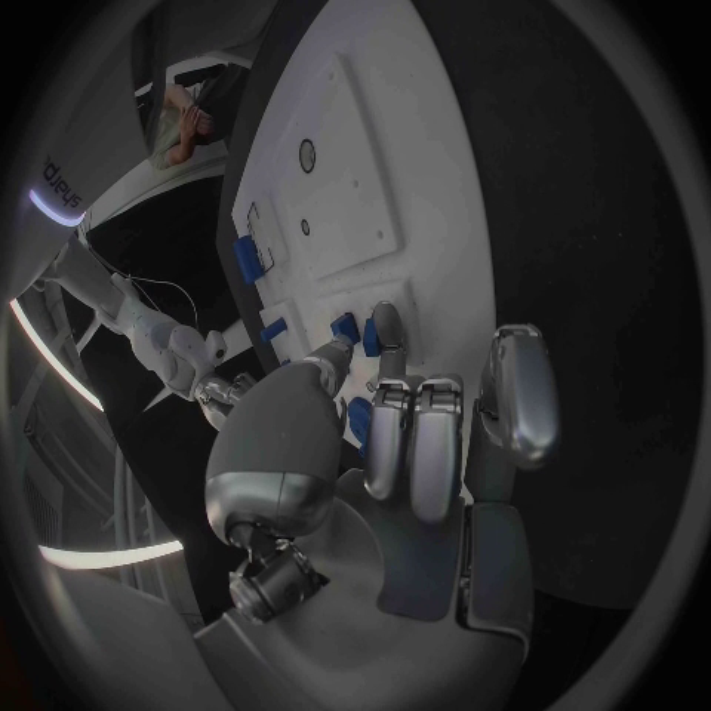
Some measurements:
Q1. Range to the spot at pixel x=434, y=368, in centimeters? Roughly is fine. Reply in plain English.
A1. The spot at pixel x=434, y=368 has a depth from the camera of 13 centimeters.

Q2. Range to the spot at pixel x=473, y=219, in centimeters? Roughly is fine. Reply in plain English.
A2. The spot at pixel x=473, y=219 has a depth from the camera of 7 centimeters.

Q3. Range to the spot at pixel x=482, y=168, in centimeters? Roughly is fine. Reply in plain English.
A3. The spot at pixel x=482, y=168 has a depth from the camera of 6 centimeters.

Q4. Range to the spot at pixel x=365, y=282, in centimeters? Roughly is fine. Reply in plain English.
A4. The spot at pixel x=365, y=282 has a depth from the camera of 14 centimeters.

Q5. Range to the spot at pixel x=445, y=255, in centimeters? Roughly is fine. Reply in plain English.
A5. The spot at pixel x=445, y=255 has a depth from the camera of 9 centimeters.

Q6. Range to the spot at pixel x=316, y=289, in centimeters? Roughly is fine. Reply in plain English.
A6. The spot at pixel x=316, y=289 has a depth from the camera of 20 centimeters.

